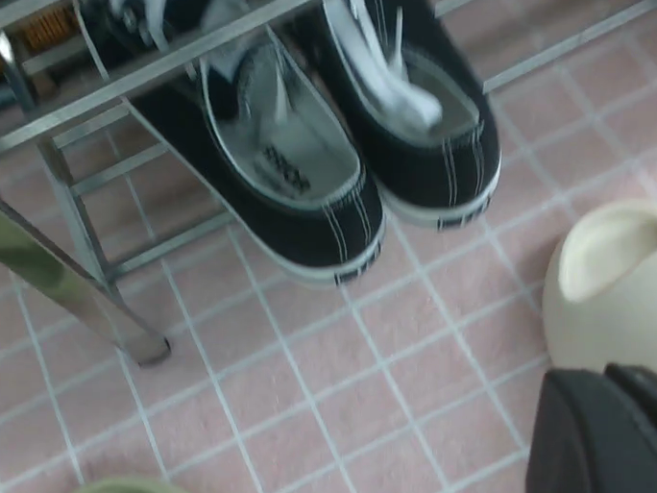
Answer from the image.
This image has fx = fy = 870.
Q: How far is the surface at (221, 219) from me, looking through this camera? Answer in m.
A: It's 0.576 m away.
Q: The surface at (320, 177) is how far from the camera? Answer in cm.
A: About 41.7 cm from the camera.
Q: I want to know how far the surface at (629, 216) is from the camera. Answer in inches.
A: Approximately 20.5 in.
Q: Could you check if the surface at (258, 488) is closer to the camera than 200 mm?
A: No
